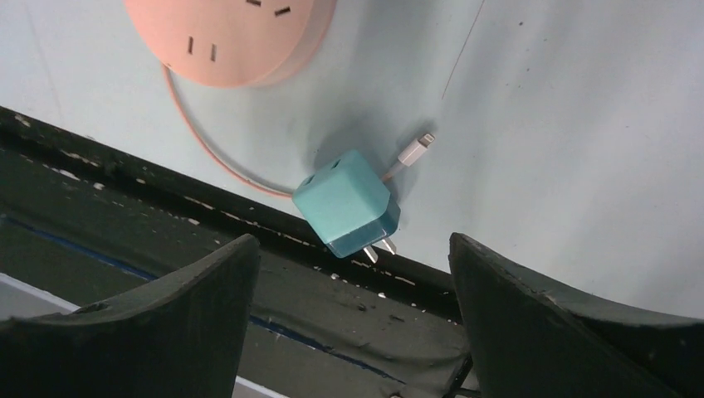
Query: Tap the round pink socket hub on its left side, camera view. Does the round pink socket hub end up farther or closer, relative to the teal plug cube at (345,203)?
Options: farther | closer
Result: closer
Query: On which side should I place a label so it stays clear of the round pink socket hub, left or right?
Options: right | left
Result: right
